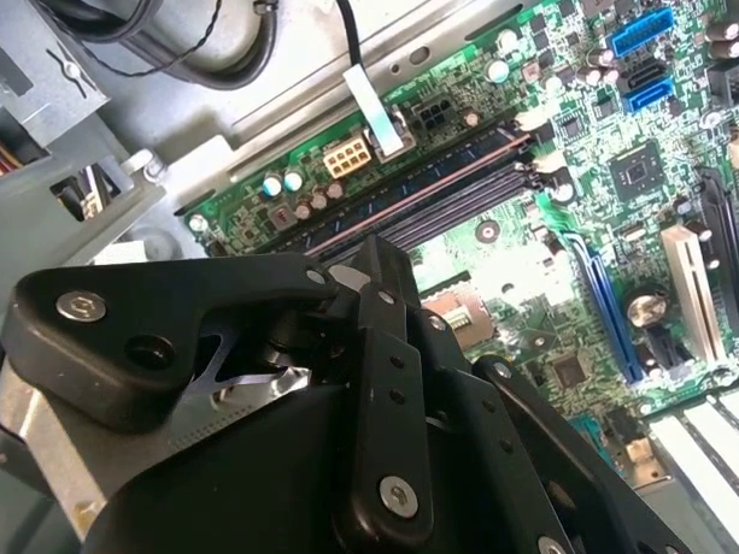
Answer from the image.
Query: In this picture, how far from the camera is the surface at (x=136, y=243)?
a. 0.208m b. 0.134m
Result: a
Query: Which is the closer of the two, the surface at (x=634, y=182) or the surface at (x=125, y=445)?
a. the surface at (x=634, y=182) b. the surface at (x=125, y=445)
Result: b
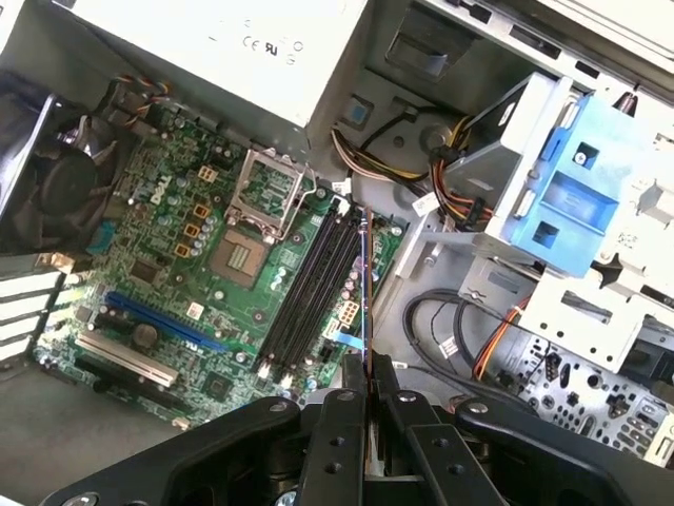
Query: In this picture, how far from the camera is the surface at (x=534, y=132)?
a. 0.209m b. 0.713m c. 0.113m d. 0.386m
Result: a
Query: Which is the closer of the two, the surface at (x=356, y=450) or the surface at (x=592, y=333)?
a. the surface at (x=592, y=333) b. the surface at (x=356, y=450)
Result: b
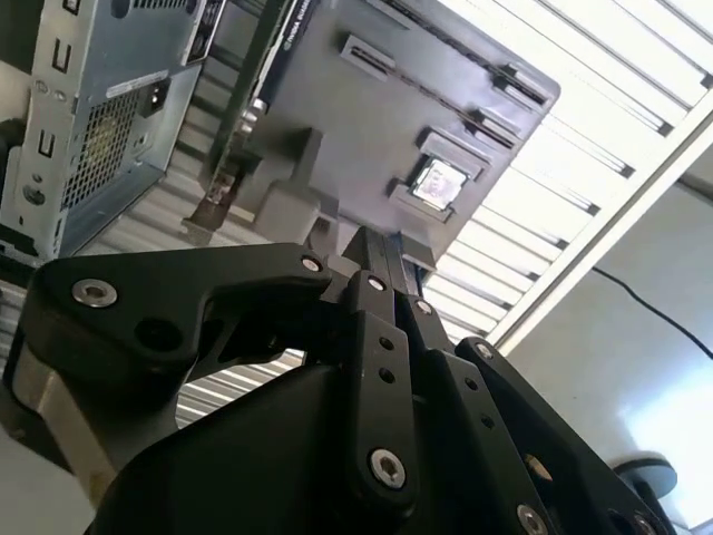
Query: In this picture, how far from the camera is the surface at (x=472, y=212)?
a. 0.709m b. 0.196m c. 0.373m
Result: c
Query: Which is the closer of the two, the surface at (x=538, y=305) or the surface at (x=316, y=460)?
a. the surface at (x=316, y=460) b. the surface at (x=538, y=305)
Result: a
